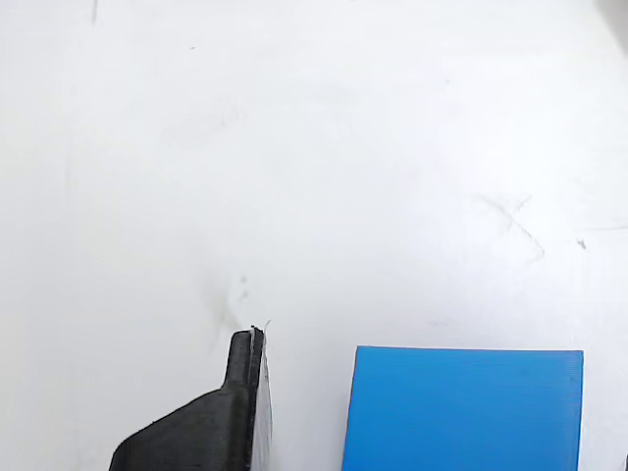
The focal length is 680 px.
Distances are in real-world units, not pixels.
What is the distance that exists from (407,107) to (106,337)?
0.136 metres

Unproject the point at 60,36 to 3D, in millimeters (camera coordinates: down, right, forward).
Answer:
(-100, -135, 296)

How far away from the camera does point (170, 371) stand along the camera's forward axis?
21.5 cm

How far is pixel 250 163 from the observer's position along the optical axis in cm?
24.4

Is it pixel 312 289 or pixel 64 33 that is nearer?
pixel 312 289

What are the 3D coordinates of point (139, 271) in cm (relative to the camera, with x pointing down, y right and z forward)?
(1.2, -6.9, 23.4)

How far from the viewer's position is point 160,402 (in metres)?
0.211

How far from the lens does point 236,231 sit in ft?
0.765

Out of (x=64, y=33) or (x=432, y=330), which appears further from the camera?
(x=64, y=33)

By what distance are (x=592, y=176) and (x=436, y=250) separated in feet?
0.198

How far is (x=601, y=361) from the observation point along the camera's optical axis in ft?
0.615

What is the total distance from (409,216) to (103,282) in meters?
0.112

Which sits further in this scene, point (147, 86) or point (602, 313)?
point (147, 86)

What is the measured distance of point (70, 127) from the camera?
27.0 centimetres

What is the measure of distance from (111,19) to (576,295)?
23.9 centimetres

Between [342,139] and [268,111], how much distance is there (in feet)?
0.108

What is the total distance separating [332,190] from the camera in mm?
233

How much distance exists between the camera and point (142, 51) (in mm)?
280

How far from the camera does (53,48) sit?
0.965 feet

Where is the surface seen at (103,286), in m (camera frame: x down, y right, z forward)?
(0.017, -0.083, 0.234)

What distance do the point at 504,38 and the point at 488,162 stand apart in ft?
0.185
